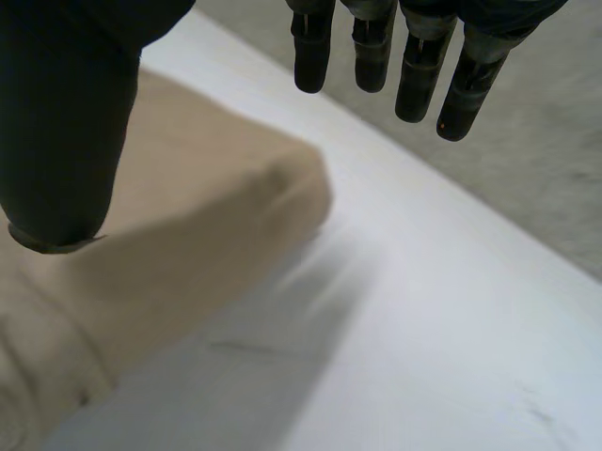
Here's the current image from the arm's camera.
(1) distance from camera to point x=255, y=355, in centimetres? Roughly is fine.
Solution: It's roughly 20 cm from the lens.
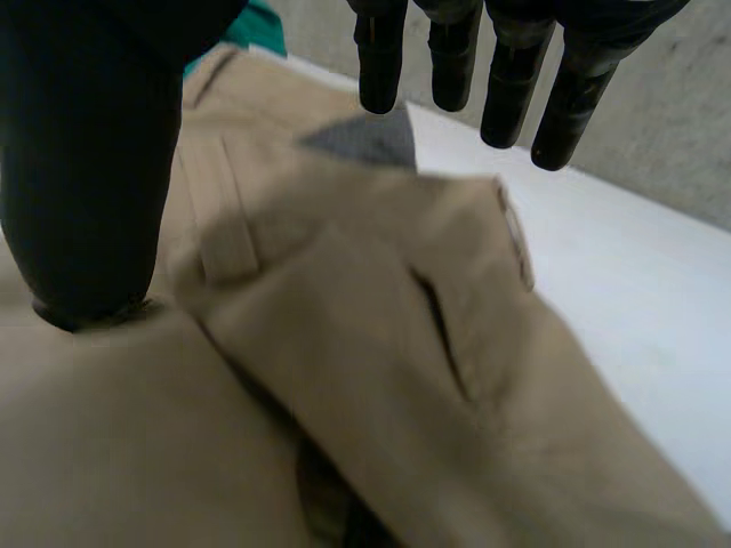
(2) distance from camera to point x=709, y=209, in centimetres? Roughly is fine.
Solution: It's roughly 49 cm from the lens.
